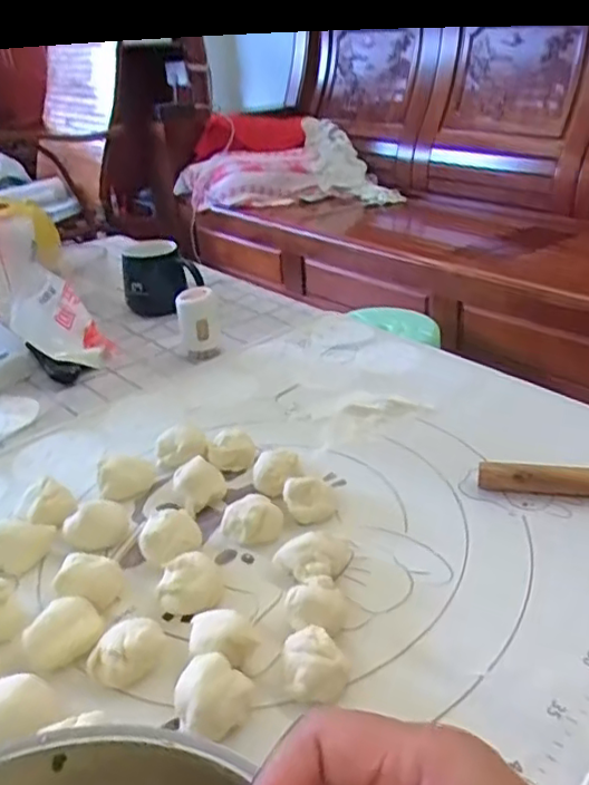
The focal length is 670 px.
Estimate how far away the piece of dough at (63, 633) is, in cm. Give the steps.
Edges: (91, 603), (31, 667)
Real size ≈ 6.1 cm
Size in the image = √((91 − 31)² + (667 − 603)²) = 88 px
Distance = focal length × real size / size in the image = 670 × 6.1 / 88 = 46.4 cm
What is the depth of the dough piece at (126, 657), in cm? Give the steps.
Edges: (152, 618), (103, 685)
Real size ≈ 5.5 cm
Size in the image = √((152 − 103)² + (685 − 618)²) = 83 px
Distance = focal length × real size / size in the image = 670 × 5.5 / 83 = 44.4 cm
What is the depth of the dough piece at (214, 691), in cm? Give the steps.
Edges: (214, 651), (214, 741)
Real size ≈ 5.4 cm
Size in the image = 741 − 651 = 90 px
Distance = focal length × real size / size in the image = 670 × 5.4 / 90 = 40.2 cm
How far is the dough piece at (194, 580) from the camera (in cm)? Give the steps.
Edges: (156, 585), (224, 585)
Real size ≈ 5.0 cm
Size in the image = 224 − 156 = 68 px
Distance = focal length × real size / size in the image = 670 × 5.0 / 68 = 49.3 cm
